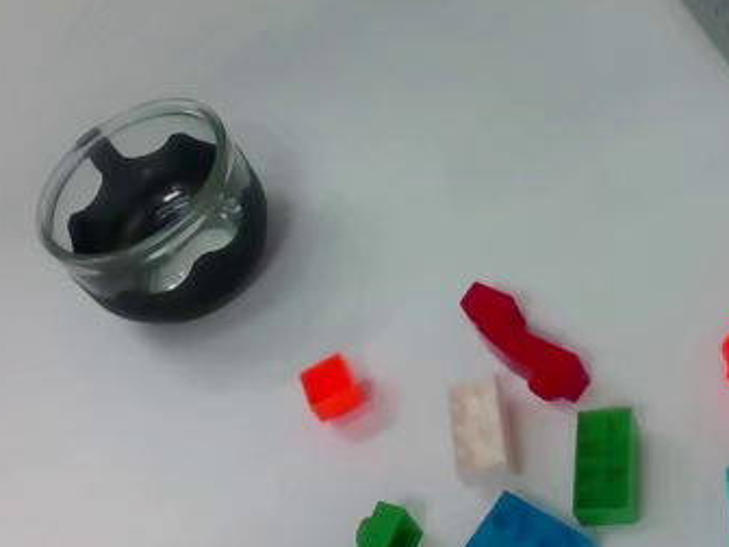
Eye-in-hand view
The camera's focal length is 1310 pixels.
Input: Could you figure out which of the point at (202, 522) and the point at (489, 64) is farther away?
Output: The point at (489, 64)
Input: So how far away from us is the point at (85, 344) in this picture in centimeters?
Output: About 49.1 centimeters
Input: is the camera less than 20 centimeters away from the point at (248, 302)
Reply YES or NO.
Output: NO
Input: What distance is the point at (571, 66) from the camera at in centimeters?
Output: About 47.3 centimeters
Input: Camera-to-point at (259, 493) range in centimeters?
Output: About 41.8 centimeters
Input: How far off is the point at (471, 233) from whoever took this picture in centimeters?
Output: About 44.5 centimeters
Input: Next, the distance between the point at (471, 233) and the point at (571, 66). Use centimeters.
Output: About 7.8 centimeters
